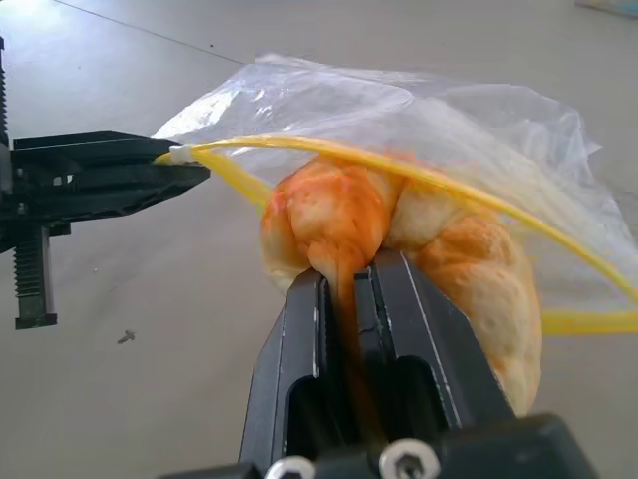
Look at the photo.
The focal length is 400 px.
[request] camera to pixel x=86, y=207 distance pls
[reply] Approximately 15.0 cm.
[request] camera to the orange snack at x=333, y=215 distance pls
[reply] Approximately 8.7 cm.
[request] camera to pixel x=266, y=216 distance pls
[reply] Approximately 10.1 cm.
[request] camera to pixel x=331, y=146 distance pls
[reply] Approximately 10.4 cm.
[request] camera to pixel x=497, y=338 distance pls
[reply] Approximately 8.4 cm.
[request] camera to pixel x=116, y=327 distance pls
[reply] Approximately 19.4 cm.
